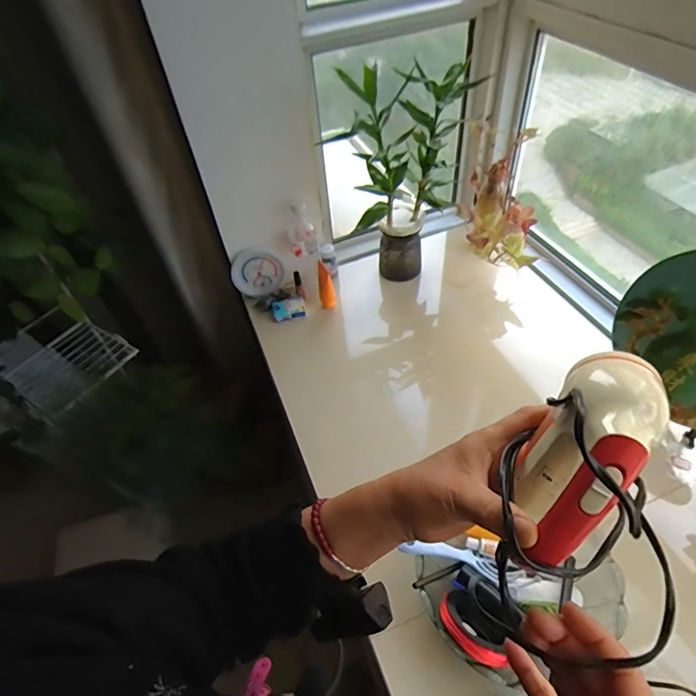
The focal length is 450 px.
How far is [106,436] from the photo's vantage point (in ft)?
3.334

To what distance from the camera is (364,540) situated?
0.344m

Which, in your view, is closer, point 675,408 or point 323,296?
point 675,408

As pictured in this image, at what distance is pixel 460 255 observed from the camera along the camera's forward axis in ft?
4.223

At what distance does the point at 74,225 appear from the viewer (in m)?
0.866

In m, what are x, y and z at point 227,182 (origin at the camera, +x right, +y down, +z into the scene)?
(-0.256, -0.349, 0.960)

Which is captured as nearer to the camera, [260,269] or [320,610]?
[320,610]

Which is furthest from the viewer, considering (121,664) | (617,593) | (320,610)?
(617,593)

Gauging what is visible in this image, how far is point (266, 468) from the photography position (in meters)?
1.332

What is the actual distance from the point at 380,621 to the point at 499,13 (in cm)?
109.2

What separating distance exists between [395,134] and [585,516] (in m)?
0.794

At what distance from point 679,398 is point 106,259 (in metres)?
1.079

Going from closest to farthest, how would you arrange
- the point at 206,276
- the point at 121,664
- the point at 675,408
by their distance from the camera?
the point at 121,664 < the point at 675,408 < the point at 206,276

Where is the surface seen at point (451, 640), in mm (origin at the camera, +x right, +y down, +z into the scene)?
(131, 370, 574)

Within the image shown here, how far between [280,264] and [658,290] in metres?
0.758

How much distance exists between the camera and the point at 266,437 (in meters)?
1.268

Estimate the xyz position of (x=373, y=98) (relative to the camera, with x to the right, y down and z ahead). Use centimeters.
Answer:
(4.6, -45.3, 82.3)

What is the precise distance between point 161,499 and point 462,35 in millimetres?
1348

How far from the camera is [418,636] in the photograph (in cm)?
61.9

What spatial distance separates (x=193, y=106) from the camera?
818 millimetres

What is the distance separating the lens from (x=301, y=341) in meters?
1.039

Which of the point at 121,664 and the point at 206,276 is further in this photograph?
the point at 206,276

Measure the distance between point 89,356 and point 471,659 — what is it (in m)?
1.047
